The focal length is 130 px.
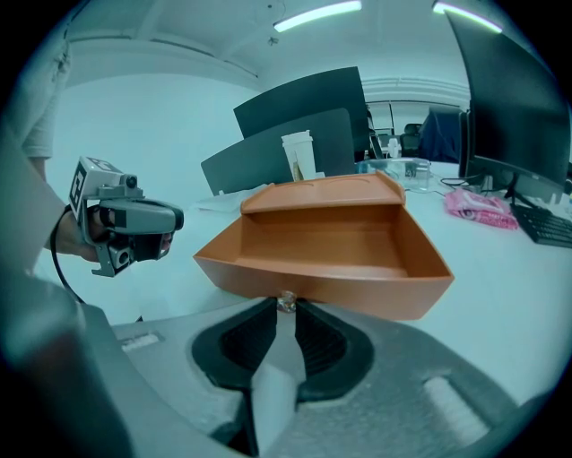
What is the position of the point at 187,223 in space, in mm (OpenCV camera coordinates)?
(-413, -23, 498)

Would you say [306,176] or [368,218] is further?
[306,176]

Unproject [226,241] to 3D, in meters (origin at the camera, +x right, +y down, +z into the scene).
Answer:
(-0.088, 0.019, 0.190)

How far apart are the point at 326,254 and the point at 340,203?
0.227 feet

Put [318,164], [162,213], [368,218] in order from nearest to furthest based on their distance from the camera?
[162,213] < [368,218] < [318,164]

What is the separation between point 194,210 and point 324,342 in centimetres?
82.1

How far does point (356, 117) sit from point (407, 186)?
1.180 ft

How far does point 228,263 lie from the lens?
0.423 ft

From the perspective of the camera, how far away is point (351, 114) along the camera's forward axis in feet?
1.41

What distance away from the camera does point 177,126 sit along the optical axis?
601mm

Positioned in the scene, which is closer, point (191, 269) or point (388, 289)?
point (388, 289)

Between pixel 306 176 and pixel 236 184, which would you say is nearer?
pixel 306 176

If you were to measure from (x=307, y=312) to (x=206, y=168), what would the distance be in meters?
0.90

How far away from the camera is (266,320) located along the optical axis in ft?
0.29

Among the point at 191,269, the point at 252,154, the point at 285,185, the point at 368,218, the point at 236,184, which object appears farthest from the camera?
the point at 236,184

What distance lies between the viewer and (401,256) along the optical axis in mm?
138

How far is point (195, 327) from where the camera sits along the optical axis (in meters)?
0.05

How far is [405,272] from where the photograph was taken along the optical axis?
0.12 m

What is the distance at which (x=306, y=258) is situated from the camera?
0.18m

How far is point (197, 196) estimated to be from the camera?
0.82m

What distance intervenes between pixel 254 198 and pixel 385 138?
3.54 meters

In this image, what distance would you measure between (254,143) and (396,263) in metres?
0.61

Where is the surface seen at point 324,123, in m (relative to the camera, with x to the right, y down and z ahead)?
(0.123, -0.342, 0.363)
